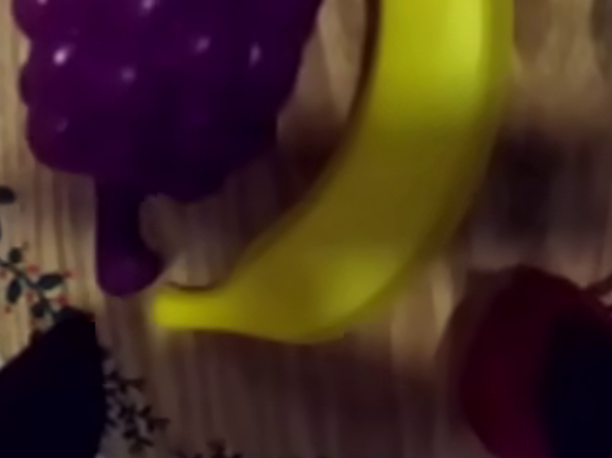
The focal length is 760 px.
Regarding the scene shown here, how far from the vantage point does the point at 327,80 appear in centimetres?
20.1

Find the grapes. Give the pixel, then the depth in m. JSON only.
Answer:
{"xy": [175, 8], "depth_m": 0.152}

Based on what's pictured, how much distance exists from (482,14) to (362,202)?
52mm

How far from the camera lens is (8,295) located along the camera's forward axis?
0.704 feet

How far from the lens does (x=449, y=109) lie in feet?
0.549

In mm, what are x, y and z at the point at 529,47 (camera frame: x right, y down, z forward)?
(61, -49, 195)

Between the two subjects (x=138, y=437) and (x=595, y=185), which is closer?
(x=595, y=185)

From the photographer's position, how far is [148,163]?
0.167m

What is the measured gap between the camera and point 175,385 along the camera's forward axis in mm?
216

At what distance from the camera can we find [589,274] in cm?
20.4

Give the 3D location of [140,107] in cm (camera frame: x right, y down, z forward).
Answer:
(-3.6, -2.6, 15.9)

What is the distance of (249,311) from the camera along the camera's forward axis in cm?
19.7

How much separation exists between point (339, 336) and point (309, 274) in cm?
3.7

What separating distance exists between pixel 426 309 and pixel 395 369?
2.0 centimetres

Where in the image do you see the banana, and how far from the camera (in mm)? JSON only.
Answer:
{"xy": [420, 117], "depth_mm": 170}

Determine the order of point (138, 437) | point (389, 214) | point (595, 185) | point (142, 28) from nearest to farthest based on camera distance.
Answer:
point (142, 28) → point (389, 214) → point (595, 185) → point (138, 437)

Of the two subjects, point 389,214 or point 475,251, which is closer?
point 389,214

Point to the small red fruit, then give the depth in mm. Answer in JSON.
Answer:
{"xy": [504, 361], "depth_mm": 175}

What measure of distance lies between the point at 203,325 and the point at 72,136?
0.069 meters

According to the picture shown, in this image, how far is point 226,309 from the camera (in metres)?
0.201
